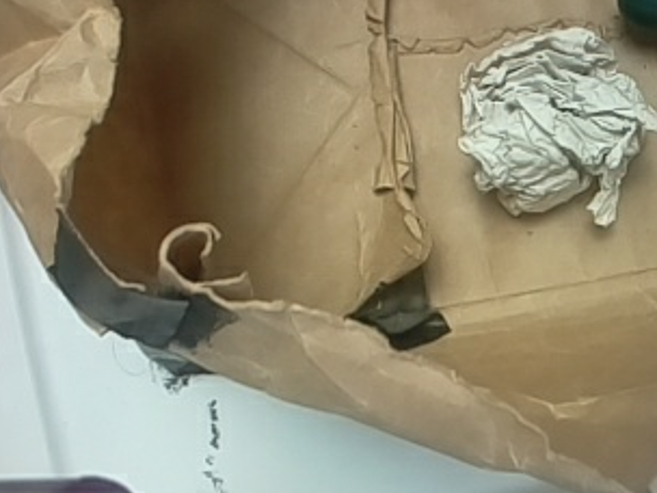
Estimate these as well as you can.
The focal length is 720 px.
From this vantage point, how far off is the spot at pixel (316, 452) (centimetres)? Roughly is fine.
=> 25 cm
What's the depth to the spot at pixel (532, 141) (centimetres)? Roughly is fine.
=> 21 cm
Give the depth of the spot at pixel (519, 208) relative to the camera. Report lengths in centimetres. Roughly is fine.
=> 23 cm
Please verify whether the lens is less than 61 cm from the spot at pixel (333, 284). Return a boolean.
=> True
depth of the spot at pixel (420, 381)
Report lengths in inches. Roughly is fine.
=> 5 in
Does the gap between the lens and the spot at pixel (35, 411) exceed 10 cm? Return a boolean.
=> True
